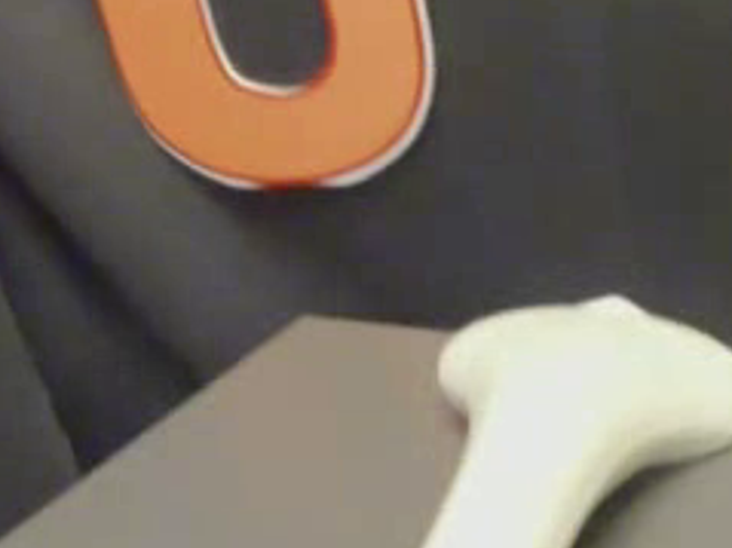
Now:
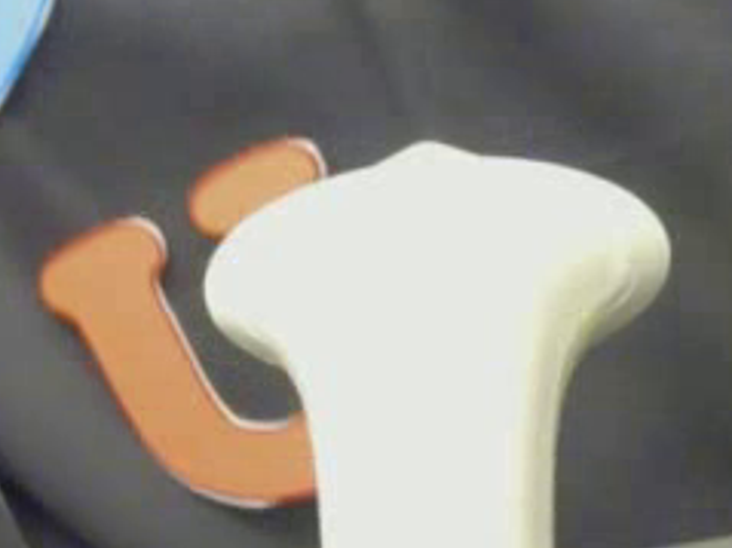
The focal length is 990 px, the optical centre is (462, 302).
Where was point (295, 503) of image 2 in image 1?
[281, 191]
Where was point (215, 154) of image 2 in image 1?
out of view
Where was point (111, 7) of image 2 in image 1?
out of view
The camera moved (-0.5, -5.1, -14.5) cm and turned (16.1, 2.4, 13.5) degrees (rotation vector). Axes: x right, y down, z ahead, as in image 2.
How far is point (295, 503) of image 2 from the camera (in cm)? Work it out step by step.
In image 1: (281, 191)
Lens distortion: too large to triangulate
Depth by eye ≈ 81.8 cm
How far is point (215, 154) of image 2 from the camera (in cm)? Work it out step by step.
In image 1: out of view, so can't triangulate
Depth by eye ≈ 70.9 cm
